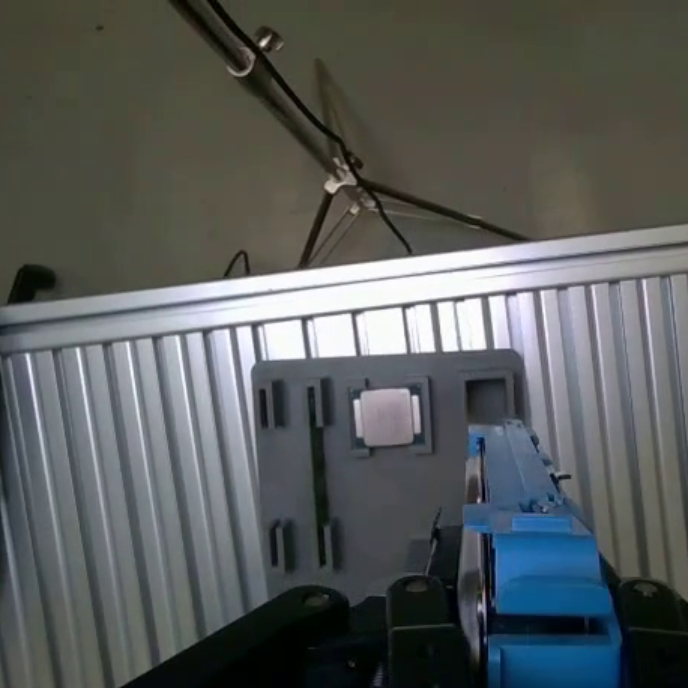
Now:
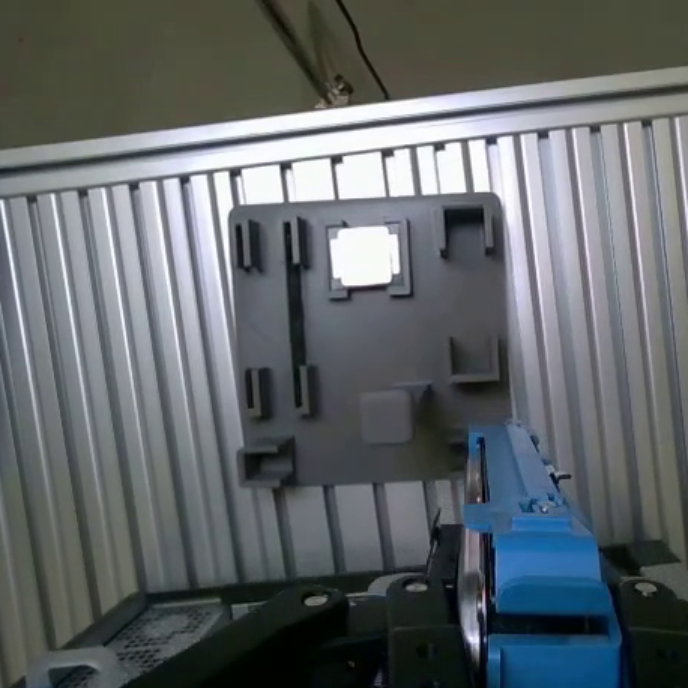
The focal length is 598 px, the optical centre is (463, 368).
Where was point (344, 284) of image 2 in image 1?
[367, 443]
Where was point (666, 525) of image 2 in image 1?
hidden
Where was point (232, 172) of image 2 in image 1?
[253, 325]
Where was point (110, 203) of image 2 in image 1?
[134, 358]
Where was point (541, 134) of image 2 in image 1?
[560, 289]
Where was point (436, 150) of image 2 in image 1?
[456, 305]
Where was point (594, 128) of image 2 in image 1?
[612, 283]
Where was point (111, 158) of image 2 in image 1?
[134, 311]
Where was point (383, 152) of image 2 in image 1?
[404, 306]
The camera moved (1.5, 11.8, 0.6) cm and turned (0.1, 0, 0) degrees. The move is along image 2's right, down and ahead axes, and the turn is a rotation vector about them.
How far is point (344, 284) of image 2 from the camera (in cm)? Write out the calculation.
Same point in image 1: (367, 443)
Lens distortion: small
Corrected for the turn = (367, 443) rotated by (-0.1, 0, 0) degrees = (367, 444)
Parallax in y = 444 - 284 = 160 px
Pixels from centre = 444 - 368 = 76 px
Depth = (focal length · move down - pixels from centre · move ahead) / parallax = (598 · 11.8 - 76 · 0.6) / 160 = (7056.4 - 45.6) / 160 = 7010.8 / 160 = 43.8 cm
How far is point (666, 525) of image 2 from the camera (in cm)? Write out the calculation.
Same point in image 1: hidden, so can't triangulate
Depth ≈ 45.9 cm
